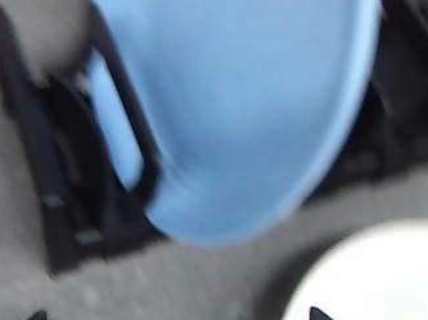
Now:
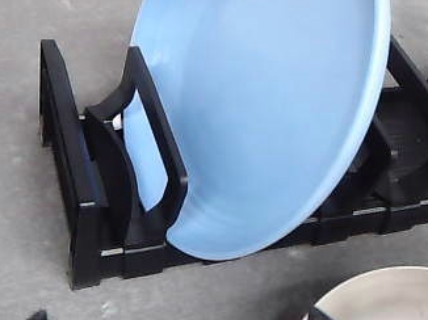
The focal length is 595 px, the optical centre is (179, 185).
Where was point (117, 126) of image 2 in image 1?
[84, 91]
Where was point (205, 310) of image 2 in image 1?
[193, 286]
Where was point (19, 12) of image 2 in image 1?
out of view
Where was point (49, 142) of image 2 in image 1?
[11, 114]
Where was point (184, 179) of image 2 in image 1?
[158, 158]
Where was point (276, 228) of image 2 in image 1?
[262, 221]
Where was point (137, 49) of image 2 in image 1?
[97, 6]
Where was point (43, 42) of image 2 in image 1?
out of view
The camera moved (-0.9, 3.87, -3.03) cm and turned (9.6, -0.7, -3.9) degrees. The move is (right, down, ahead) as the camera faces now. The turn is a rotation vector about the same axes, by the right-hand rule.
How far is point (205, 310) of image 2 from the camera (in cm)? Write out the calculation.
Same point in image 1: (193, 286)
Lens distortion: small
Corrected for the turn = (193, 286) rotated by (-9.6, 0.7, 3.9) degrees = (190, 394)
Parallax in y = 394 − 310 = 84 px
Pixels from centre = 394 − 185 = 209 px
Depth = (focal length × move down − pixels from centre × move ahead) ÷ parallax = (595 × 3.87 − 209 × (-3.03)) ÷ 84 = (2302.65 − (-633.27)) ÷ 84 = 2935.92 ÷ 84 = 35.0 cm
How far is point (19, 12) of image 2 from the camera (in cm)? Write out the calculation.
Same point in image 1: out of view, so can't triangulate
Estimated depth ≈ 48.0 cm
